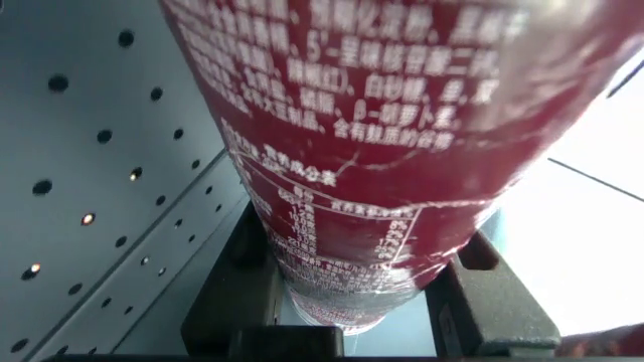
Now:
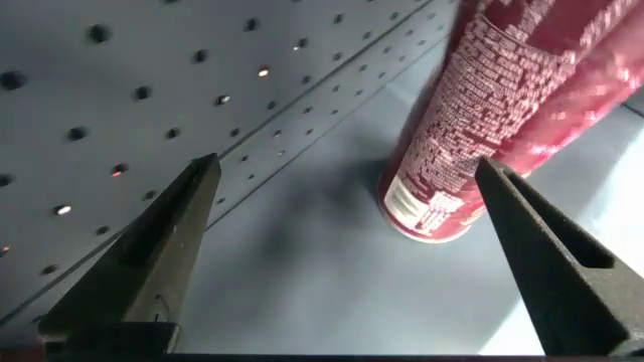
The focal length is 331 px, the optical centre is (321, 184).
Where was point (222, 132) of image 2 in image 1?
[56, 294]
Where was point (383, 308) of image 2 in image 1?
out of view
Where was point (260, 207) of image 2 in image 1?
[147, 341]
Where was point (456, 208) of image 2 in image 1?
[350, 317]
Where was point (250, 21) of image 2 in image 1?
[40, 181]
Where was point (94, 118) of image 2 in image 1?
out of view
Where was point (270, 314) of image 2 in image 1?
out of view
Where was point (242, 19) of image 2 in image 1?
[23, 185]
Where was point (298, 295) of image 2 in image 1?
out of view
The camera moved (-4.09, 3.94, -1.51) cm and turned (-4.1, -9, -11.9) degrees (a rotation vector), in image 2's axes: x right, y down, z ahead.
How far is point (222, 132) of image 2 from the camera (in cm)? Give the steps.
In image 1: (56, 294)
Lens distortion: small
Corrected for the turn = (56, 294) rotated by (4.1, 9, 11.9) degrees = (123, 214)
Disparity in x = 123 - 222 = -99 px
Pixels from centre = 123 - 321 = -198 px
Depth = (focal length * move right - pixels from centre * move ahead) / disparity = (331 * (-4.09) - (-198) * (-1.51)) / (-99) = (-1353.79 - 298.98) / (-99) = -1652.77 / (-99) = 16.7 cm
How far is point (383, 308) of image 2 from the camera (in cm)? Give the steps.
In image 1: out of view, so can't triangulate
Depth by eye: about 18.7 cm
